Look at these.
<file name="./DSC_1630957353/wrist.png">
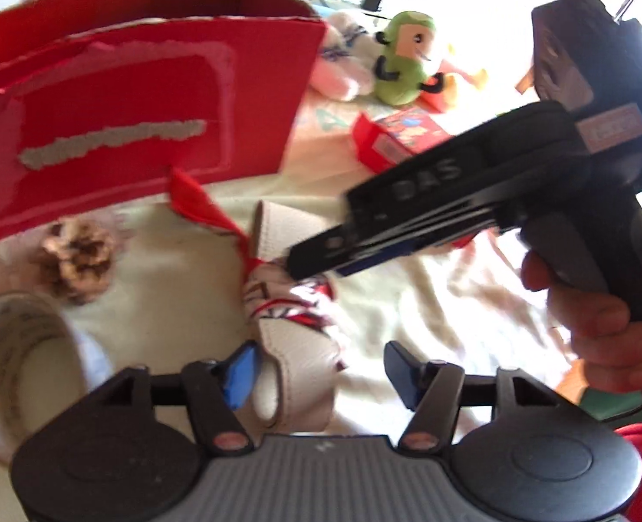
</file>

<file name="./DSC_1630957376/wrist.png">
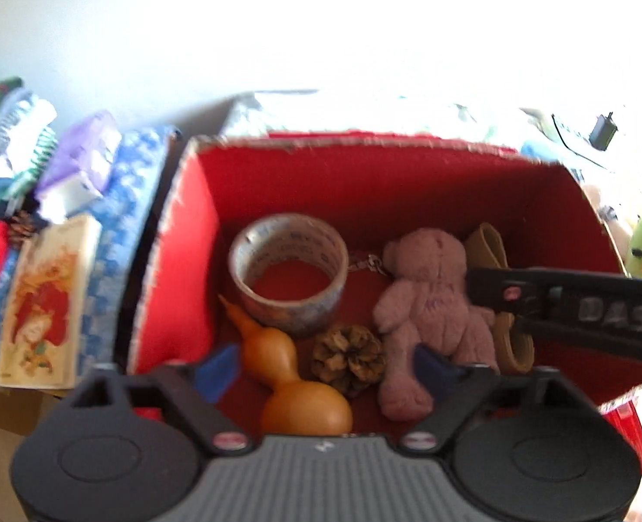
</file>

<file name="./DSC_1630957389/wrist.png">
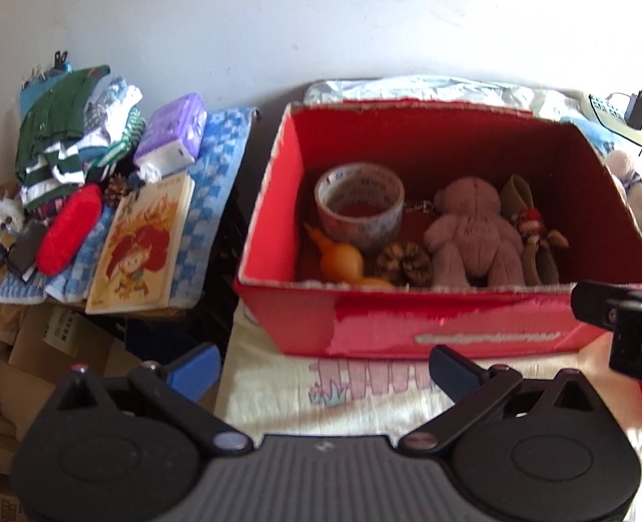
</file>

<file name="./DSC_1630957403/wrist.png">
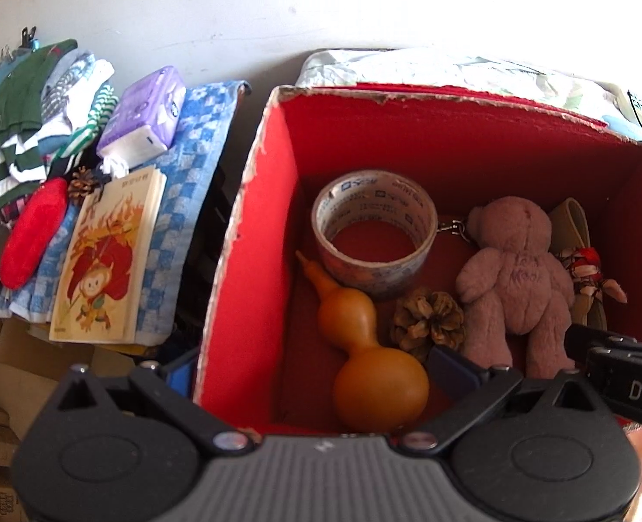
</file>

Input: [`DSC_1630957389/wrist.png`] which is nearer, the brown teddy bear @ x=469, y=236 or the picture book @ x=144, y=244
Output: The brown teddy bear
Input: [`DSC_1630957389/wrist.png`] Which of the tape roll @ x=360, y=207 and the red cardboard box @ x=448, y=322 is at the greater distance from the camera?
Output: The tape roll
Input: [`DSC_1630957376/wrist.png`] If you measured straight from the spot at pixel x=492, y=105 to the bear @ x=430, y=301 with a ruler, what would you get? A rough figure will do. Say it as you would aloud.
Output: Forty-nine centimetres
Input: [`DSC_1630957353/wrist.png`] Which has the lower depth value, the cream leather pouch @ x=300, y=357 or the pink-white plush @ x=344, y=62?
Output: The cream leather pouch
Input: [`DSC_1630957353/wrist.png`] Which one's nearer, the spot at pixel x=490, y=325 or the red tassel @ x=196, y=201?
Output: The red tassel @ x=196, y=201
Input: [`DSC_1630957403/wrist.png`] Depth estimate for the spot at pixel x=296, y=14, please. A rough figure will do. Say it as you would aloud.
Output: Forty centimetres
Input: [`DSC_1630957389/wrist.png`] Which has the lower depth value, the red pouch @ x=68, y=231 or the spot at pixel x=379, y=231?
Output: The spot at pixel x=379, y=231
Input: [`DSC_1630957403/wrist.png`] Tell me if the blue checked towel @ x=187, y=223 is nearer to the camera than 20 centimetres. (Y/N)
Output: N
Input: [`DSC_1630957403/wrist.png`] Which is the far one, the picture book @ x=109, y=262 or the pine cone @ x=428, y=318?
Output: The picture book
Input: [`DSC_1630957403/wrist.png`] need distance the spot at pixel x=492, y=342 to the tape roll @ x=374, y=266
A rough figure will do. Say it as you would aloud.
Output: Ten centimetres
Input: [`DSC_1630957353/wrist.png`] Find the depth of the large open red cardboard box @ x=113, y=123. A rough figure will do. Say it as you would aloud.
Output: Fourteen centimetres
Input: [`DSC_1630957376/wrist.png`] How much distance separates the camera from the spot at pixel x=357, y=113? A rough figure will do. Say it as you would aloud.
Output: Forty-four centimetres
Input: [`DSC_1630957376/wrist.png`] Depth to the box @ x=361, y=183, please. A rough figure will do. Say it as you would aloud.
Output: Twenty-three centimetres
